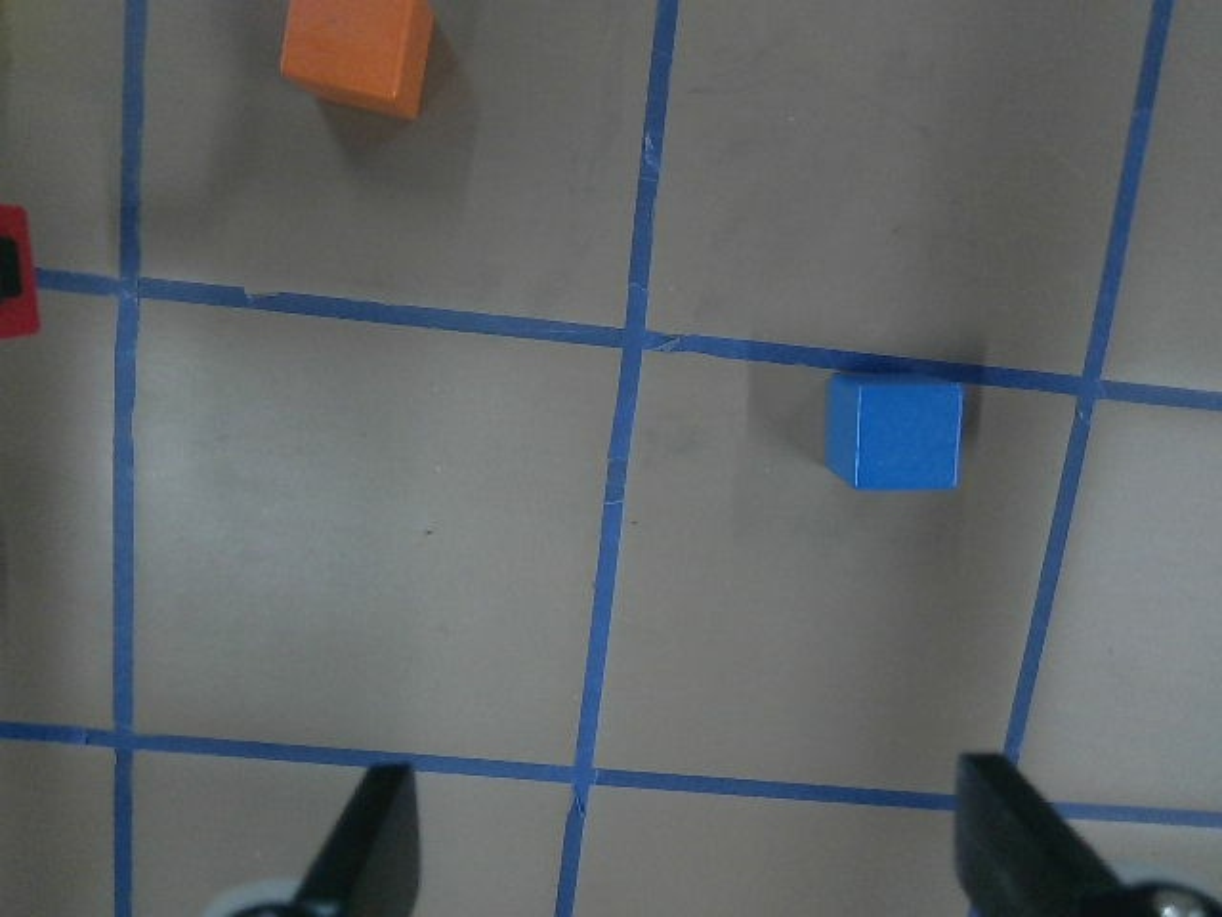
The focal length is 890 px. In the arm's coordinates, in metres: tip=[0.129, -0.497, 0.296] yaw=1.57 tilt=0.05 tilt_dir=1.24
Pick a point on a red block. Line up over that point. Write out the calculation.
Red block: at (20, 287)
Spot straight below the gripper: (613, 498)
Offset right in the image ~ -0.236 m
Offset up in the image ~ 0.107 m
Image right, in the arm's axes = (cos(yaw), sin(yaw)) = (cos(1.57), sin(1.57)) = (0.001, 1.000)
Image up, in the arm's axes = (-sin(yaw), cos(yaw)) = (-1.000, 0.001)
Move = offset right * image right + offset up * image up = -0.236 * (0.001, 1.000) + 0.107 * (-1.000, 0.001) = (-0.107, -0.236) m
Target = tip + move = (0.129, -0.497) + (-0.107, -0.236) = (0.022, -0.733) m
Distance to move = sqrt((-0.107)**2 + (-0.236)**2) = 0.259 m
Lined up to begin with (within 0.02 m)? 0.259 >= 0.02, so no
